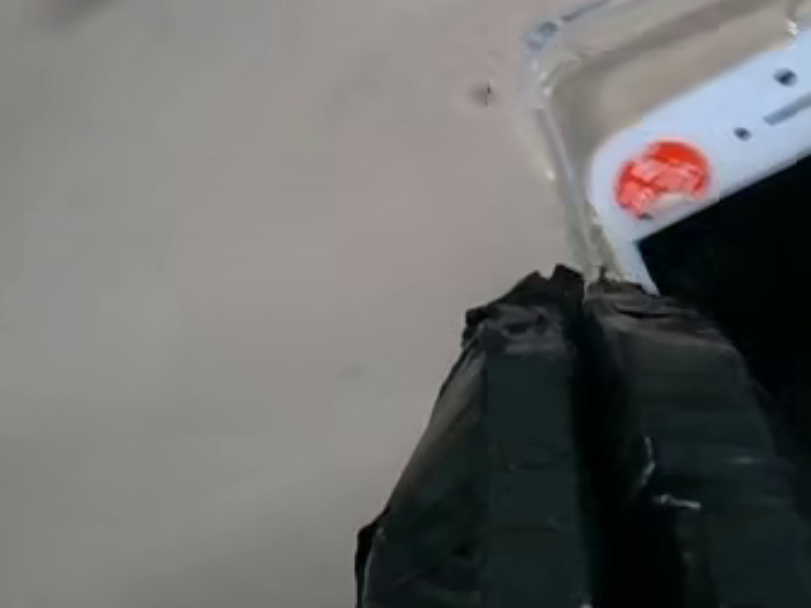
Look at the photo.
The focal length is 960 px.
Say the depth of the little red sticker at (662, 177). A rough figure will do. The little red sticker at (662, 177) sits about 5 inches away.
